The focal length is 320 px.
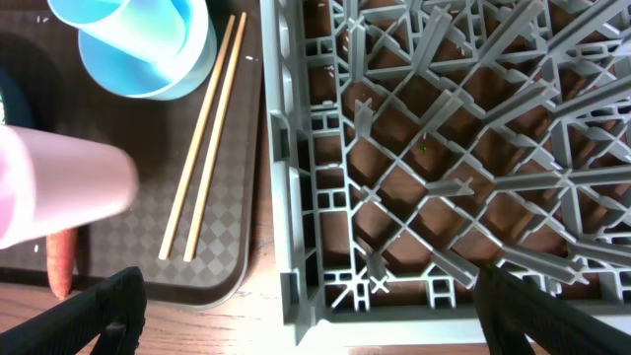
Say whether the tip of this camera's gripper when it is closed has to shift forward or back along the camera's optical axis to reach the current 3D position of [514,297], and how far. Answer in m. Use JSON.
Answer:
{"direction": "back", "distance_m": 0.019}

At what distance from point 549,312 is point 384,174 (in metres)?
0.202

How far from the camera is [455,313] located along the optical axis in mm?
246

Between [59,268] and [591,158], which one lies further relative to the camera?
[59,268]

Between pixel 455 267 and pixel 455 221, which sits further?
pixel 455 221

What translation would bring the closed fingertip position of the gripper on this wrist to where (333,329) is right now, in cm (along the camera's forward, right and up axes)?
(15.3, 1.7, -8.5)

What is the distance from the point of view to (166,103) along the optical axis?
31.1 centimetres

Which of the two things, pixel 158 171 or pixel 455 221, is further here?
pixel 158 171

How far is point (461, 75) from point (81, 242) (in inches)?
15.24

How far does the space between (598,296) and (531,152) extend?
5.02 inches

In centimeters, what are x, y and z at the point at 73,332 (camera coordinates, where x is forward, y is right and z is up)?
(6.2, -4.7, -3.1)

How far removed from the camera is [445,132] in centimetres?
27.5

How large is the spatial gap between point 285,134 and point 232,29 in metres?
0.162

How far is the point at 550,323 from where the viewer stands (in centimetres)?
6.5

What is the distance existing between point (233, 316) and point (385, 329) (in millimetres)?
135

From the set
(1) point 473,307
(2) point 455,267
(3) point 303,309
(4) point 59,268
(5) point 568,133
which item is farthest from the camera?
(4) point 59,268

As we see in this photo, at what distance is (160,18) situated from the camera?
0.862 ft

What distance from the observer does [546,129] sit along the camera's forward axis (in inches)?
9.96

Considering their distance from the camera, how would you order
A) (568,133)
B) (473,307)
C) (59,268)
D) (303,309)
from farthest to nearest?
(59,268) > (568,133) > (303,309) > (473,307)

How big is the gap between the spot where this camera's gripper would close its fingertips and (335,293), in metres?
0.185

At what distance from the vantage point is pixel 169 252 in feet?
0.976

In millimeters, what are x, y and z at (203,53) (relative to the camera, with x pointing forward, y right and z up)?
(278, -95, 107)

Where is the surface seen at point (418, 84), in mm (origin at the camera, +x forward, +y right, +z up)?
(281, 93, 81)

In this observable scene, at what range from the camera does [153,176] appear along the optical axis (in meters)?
0.307

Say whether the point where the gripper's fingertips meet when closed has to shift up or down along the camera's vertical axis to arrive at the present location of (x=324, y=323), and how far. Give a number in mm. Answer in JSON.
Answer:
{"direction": "down", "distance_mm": 80}

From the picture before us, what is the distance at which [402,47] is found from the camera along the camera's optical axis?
0.278 meters

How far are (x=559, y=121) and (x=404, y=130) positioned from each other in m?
0.118
